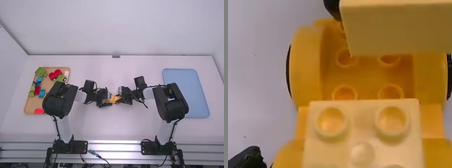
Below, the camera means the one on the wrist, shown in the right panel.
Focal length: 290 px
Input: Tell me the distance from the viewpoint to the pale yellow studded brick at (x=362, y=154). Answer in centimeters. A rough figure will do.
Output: 7
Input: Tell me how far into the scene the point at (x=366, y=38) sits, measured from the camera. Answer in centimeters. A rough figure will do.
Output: 7
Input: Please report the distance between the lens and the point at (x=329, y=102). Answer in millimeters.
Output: 83
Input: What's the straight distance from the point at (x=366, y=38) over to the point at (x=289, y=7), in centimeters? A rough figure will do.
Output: 10
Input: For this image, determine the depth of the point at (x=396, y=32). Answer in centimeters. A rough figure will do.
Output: 7
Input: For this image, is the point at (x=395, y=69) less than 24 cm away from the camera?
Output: Yes.
